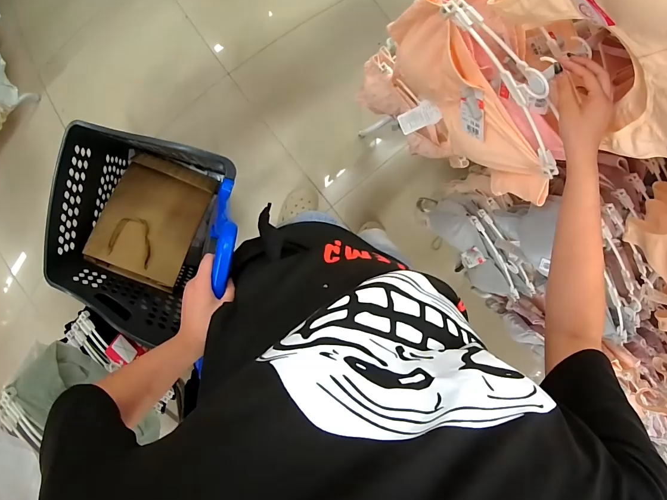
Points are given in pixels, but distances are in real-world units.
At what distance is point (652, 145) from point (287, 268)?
0.424m

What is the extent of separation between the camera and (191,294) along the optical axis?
0.405 meters

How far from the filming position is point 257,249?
0.437m

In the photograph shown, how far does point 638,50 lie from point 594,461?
13.41 inches

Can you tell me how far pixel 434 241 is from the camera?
1.419 metres

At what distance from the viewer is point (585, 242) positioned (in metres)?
0.324

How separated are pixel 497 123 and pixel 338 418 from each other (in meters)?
0.439

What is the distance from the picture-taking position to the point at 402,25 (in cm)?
45.6

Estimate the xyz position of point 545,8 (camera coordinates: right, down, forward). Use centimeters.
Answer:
(19.3, -24.0, 25.9)

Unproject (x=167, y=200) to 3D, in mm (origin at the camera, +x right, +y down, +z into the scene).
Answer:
(-483, -133, 980)

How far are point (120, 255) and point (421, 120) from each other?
2.600 ft

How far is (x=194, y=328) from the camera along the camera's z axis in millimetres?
386

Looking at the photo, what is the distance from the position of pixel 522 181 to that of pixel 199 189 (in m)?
0.869

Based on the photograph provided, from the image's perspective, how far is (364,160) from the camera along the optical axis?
4.489 ft

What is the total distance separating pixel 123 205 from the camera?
0.959 metres

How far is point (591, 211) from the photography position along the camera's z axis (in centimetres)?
32.0

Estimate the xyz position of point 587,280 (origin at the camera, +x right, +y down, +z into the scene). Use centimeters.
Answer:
(26.5, 3.5, 32.1)

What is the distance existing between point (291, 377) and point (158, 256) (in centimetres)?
81.5
